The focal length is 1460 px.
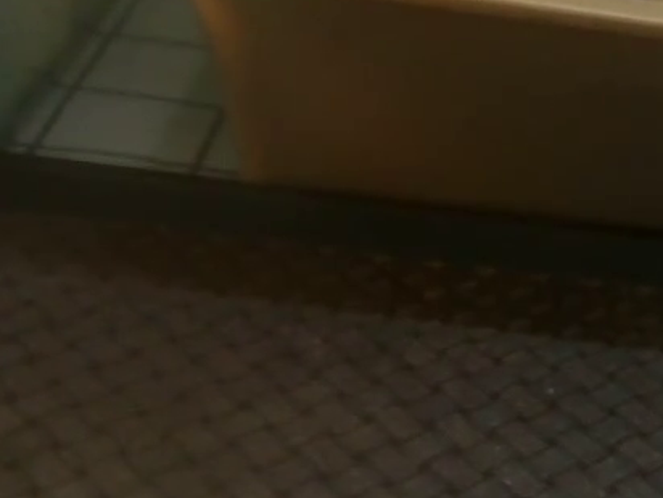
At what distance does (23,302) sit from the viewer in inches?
15.75

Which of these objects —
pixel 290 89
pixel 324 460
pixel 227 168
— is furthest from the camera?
pixel 227 168

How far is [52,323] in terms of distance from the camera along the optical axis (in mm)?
394

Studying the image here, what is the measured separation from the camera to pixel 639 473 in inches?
13.58

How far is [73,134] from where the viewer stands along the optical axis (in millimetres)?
484

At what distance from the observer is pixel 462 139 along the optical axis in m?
0.407

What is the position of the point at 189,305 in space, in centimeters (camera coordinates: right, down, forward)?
(-3.7, 1.5, 40.0)

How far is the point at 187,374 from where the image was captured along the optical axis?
1.233ft

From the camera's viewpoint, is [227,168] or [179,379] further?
[227,168]

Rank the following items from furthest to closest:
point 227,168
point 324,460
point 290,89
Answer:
point 227,168 > point 290,89 > point 324,460

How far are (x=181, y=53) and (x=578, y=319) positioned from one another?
0.660 feet

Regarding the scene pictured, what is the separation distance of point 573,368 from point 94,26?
23.9 centimetres

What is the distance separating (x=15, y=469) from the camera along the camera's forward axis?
0.347 metres

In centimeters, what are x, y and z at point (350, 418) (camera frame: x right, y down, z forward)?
(0.4, 4.1, 36.2)

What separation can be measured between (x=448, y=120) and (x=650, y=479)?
11.7 cm

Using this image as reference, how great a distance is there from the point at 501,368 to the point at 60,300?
0.378 ft

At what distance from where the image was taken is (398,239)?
0.420 meters

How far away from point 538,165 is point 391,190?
45 mm

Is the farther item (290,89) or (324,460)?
(290,89)

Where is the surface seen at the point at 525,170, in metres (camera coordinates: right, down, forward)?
(0.054, -0.023, 0.411)

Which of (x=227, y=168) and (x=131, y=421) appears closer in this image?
(x=131, y=421)

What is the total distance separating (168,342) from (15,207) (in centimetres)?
7.4

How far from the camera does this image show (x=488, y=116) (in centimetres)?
39.8
